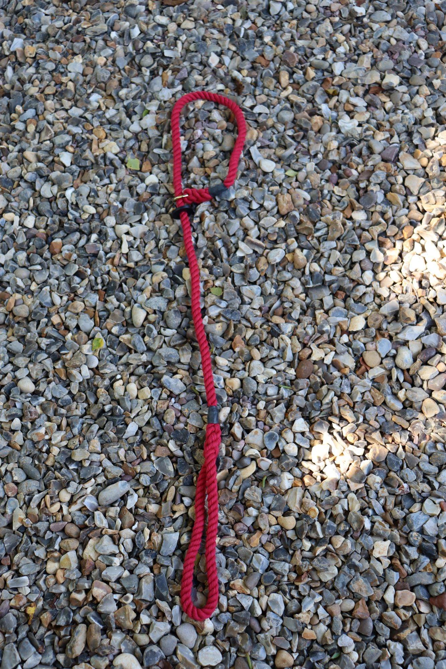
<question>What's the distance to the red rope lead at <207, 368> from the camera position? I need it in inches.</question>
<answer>48.2 inches</answer>
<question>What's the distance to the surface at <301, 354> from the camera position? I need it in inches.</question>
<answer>49.8 inches</answer>
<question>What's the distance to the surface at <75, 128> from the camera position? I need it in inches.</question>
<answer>57.1 inches</answer>
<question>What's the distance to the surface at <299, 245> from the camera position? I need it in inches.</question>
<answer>52.8 inches</answer>
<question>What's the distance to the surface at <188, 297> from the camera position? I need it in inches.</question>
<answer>51.7 inches</answer>
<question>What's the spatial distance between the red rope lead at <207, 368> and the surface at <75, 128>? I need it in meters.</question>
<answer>0.532 meters</answer>
